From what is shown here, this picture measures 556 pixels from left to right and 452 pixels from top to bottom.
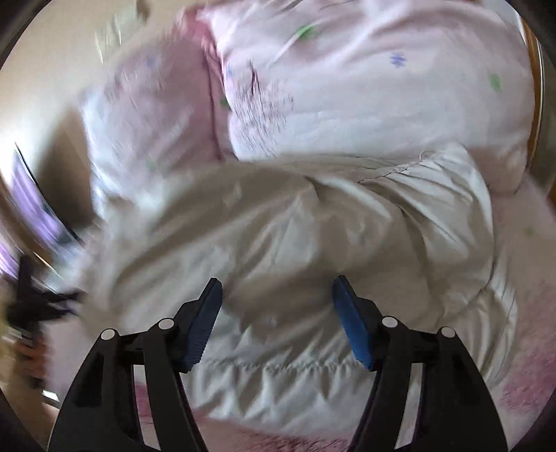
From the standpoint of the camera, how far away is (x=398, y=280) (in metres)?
0.136

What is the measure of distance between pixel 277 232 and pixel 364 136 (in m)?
0.183

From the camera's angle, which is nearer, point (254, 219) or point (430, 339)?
point (430, 339)

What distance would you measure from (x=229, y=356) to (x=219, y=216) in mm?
106

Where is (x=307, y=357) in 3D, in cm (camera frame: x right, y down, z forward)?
(1.9, 8.3, 12.1)

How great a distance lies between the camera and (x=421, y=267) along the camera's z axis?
0.141m

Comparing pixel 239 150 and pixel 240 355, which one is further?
pixel 239 150

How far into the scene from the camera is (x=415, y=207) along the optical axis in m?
0.165

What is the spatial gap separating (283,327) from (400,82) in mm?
284

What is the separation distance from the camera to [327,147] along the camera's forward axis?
26.5 centimetres

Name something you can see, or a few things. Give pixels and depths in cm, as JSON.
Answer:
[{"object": "quilt", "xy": [347, 87], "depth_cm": 21.7}]

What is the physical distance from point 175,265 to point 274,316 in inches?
3.55

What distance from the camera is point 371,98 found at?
21.0 centimetres

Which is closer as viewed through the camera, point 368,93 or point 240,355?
point 240,355

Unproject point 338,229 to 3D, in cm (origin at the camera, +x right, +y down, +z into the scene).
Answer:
(4.3, 0.0, 14.8)

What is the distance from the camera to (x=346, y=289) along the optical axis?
0.358 feet

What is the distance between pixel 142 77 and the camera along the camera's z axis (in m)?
0.301

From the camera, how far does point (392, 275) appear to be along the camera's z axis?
13.9 centimetres
